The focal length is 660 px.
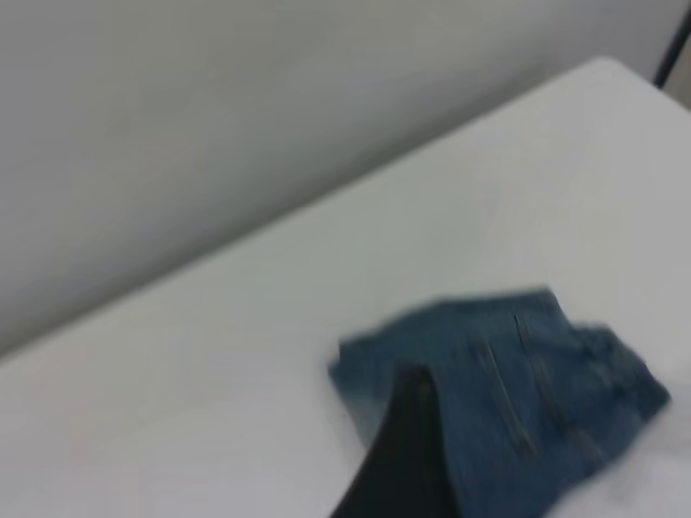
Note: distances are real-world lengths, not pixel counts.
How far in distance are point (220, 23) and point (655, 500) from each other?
61.8 cm

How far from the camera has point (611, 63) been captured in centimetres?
98.2

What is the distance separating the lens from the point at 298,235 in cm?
81.2

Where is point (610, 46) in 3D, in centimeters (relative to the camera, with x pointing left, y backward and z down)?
(-45.4, -117.7, -38.9)

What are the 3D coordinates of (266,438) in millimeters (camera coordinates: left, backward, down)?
(88, -671, 174)

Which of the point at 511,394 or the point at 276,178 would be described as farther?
the point at 276,178

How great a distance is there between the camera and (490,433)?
2.042 feet

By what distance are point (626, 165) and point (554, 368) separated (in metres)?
0.354

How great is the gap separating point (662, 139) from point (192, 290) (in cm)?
64.5

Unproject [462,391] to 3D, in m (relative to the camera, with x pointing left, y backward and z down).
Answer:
(-0.106, -0.638, 0.120)

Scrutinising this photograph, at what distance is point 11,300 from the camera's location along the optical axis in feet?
2.474

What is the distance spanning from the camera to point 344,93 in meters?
0.832

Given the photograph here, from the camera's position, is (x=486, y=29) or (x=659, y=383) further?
(x=486, y=29)

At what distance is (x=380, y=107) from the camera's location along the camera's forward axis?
0.899m

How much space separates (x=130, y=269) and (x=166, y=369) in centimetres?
18.4

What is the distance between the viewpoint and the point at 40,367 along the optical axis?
71.1cm

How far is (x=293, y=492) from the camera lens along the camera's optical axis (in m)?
0.642

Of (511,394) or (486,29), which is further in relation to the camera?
(486,29)

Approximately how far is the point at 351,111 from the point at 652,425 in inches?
20.20

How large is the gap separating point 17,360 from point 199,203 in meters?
0.268

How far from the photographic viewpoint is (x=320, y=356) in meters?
0.721
